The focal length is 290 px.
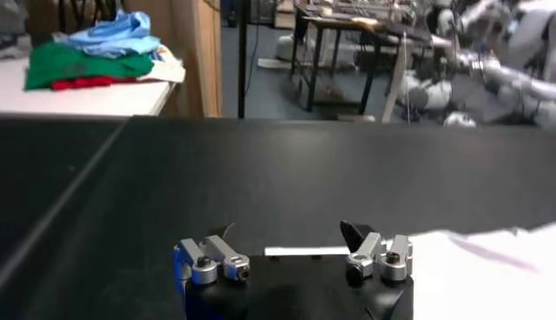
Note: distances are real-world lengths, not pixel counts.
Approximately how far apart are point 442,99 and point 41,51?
2935 millimetres

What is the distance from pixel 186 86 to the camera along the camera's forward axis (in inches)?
41.20

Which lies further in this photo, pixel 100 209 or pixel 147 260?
pixel 100 209

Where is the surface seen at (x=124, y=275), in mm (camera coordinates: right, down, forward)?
(-164, 121, 302)

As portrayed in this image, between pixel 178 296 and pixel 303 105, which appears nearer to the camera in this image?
pixel 178 296

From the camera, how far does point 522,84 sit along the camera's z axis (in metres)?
1.478

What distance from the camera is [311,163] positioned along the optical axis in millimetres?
497

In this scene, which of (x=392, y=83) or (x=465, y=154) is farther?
(x=392, y=83)

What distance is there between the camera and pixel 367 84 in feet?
8.105

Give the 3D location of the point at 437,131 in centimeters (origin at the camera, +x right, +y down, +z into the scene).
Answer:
(35.6, -6.6, 63.7)

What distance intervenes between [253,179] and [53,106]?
47.6 centimetres

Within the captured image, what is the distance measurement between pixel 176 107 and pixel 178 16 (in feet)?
1.191

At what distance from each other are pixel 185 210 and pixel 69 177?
0.626 ft

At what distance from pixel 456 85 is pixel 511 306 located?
2.929m

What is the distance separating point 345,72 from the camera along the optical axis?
3615mm

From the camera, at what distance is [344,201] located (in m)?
0.427

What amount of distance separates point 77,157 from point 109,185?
101 mm

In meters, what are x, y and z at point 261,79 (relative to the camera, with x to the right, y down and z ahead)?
(-0.185, -0.892, 3.129)

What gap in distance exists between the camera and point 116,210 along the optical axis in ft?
1.232

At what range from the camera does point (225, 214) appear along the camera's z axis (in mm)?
385

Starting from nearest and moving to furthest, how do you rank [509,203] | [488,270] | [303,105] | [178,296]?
[178,296] < [488,270] < [509,203] < [303,105]

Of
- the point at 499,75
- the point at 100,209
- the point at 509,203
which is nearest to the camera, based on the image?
the point at 100,209

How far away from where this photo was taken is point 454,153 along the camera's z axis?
56.6 centimetres
